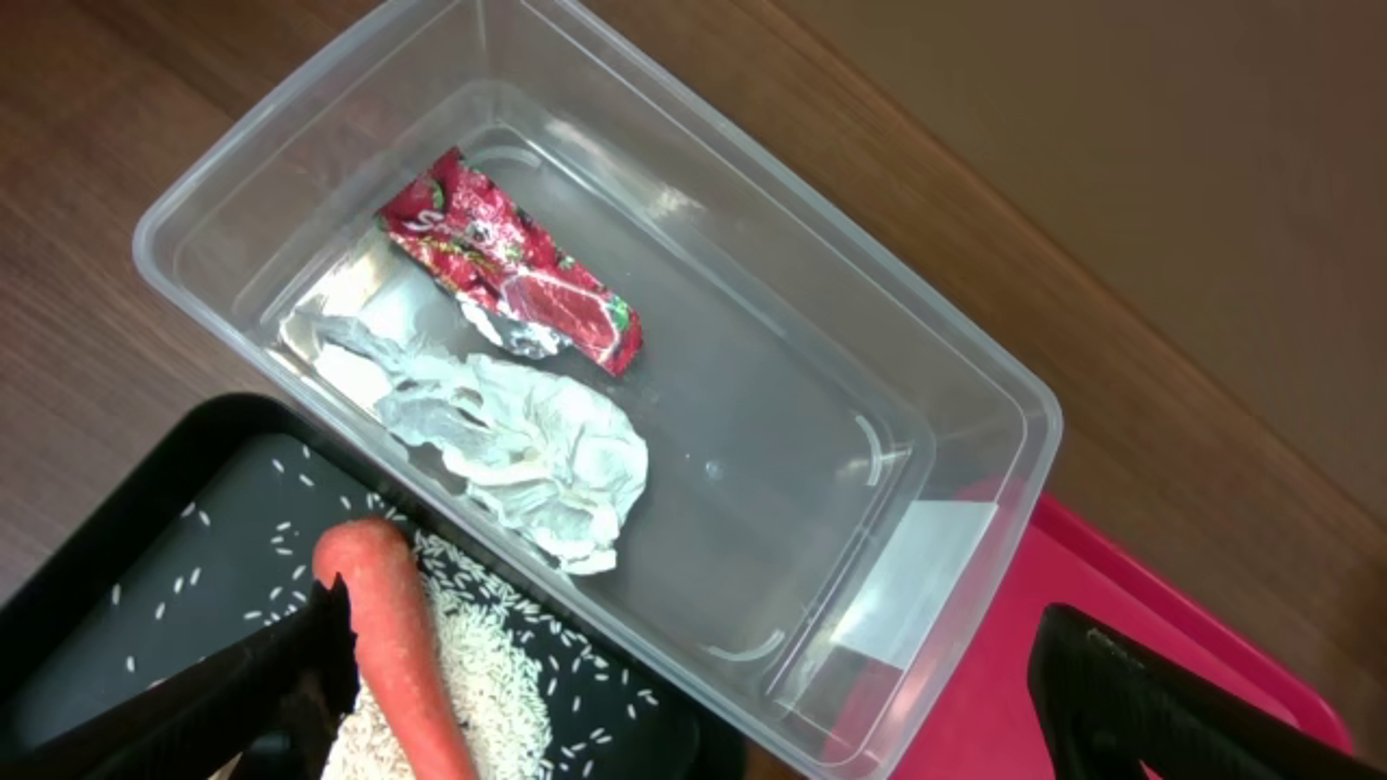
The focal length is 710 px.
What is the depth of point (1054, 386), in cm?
42.9
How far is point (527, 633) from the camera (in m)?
0.322
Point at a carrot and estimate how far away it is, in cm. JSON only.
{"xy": [363, 549], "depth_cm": 28.3}
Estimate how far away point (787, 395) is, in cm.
37.9
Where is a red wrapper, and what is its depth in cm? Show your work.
Pixel: (456, 219)
Opposite edges: (412, 182), (619, 373)
Size in the image = sqrt((619 - 412)^2 + (373 - 182)^2) = 282 px
Real size ≈ 13.7 cm
Distance from the camera = focal length * real size / size in the image = 710 * 13.7 / 282 = 34.5 cm
